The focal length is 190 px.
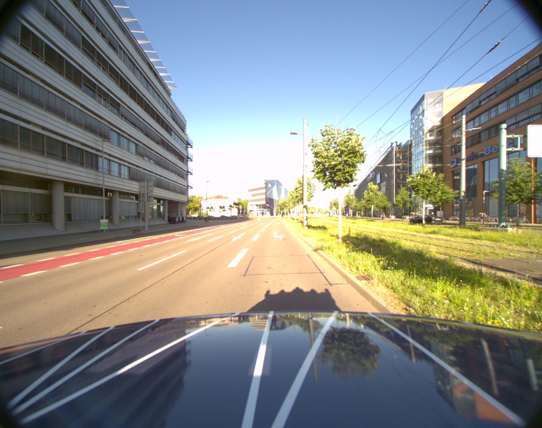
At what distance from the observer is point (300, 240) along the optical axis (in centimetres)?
1148

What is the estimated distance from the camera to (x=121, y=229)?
21.1 meters

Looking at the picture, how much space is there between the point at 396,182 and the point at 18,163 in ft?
249

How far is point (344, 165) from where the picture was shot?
7.93m

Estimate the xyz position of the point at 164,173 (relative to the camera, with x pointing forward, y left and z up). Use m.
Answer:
(30.36, 17.21, 6.75)

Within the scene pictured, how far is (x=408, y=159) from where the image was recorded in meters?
56.7

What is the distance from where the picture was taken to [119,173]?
2062cm

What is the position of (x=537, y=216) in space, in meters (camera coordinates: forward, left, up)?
(25.37, -35.34, -0.03)

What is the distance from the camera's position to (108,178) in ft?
62.1

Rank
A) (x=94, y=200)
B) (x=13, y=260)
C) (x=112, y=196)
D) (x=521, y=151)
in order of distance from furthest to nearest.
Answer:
(x=112, y=196)
(x=94, y=200)
(x=521, y=151)
(x=13, y=260)

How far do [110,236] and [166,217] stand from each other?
16.7 meters

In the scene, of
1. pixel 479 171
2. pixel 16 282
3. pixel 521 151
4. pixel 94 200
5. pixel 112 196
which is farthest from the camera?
pixel 479 171

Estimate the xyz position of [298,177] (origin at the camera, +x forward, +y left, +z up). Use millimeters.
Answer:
(19158, -2688, 3911)

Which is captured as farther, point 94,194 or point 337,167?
point 94,194

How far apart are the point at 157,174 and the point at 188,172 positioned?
1632cm

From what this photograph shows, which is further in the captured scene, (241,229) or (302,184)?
(241,229)

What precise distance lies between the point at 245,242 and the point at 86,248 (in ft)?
30.8

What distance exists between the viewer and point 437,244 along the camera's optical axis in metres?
10.6

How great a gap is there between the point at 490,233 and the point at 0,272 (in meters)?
25.5

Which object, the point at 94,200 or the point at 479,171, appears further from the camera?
the point at 479,171

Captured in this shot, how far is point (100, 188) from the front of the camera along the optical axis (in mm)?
17960

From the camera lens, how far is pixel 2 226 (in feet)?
38.8

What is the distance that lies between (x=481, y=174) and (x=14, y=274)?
175 feet
